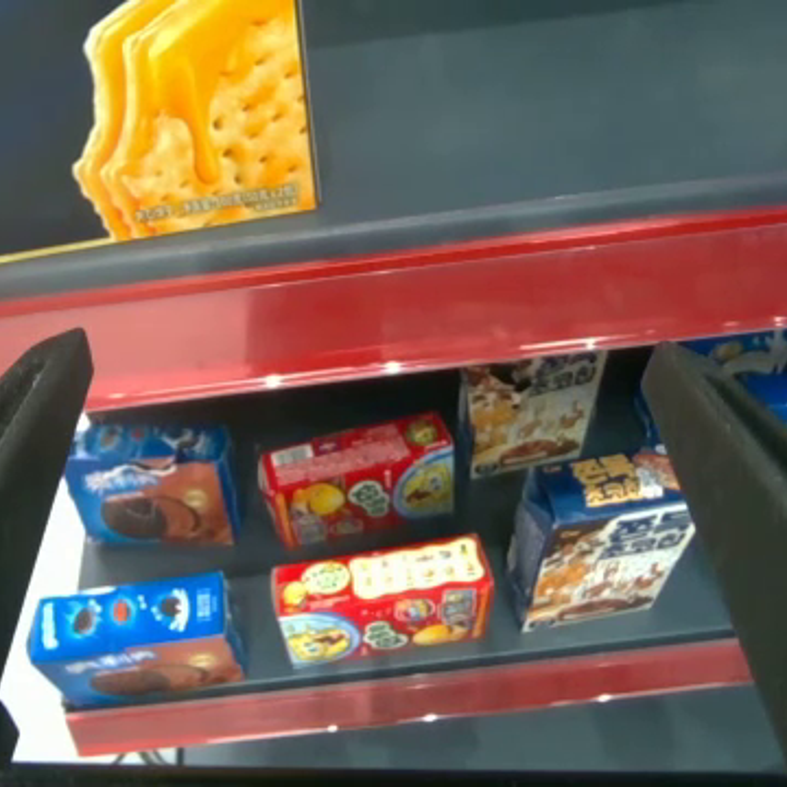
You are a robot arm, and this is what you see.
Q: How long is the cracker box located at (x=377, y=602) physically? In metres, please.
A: 0.140 m
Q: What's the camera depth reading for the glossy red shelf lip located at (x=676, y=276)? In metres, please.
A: 0.229 m
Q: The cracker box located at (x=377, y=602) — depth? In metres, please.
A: 0.463 m
